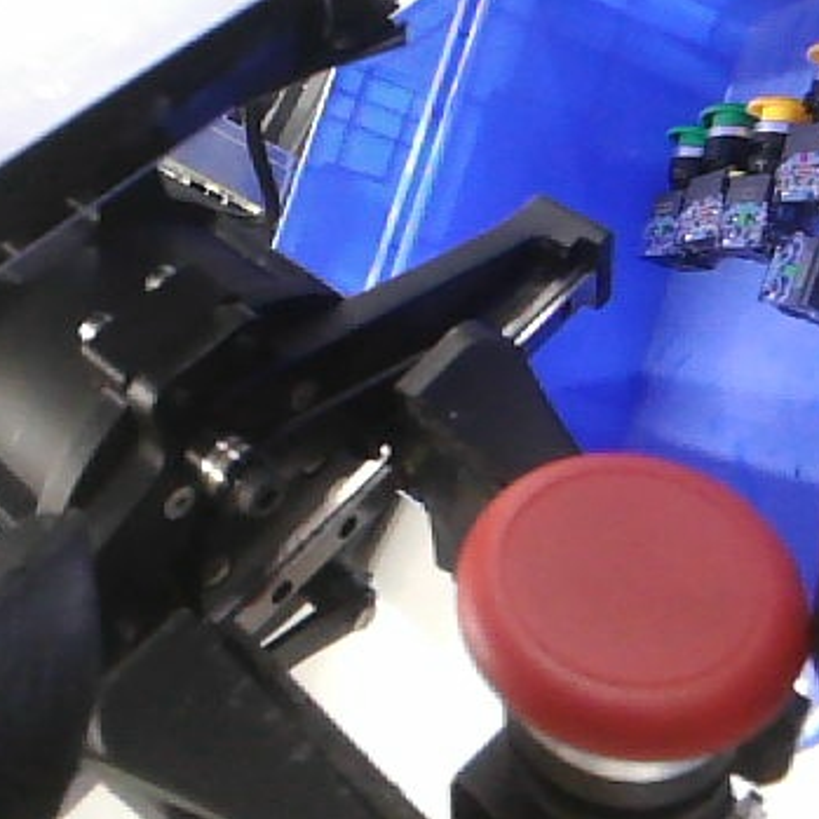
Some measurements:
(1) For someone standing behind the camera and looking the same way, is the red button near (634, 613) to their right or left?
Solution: right
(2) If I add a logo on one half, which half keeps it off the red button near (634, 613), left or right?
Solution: left
